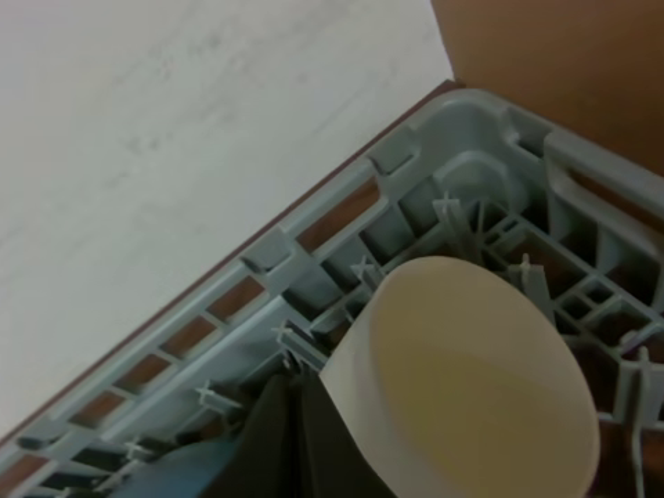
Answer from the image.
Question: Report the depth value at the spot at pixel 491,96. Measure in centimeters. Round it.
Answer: 26

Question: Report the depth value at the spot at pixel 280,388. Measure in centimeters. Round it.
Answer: 8

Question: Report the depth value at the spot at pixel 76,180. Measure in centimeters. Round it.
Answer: 32

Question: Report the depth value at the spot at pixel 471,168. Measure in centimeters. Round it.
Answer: 30

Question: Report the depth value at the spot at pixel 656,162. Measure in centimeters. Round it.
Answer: 28

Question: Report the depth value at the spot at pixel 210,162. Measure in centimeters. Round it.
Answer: 36

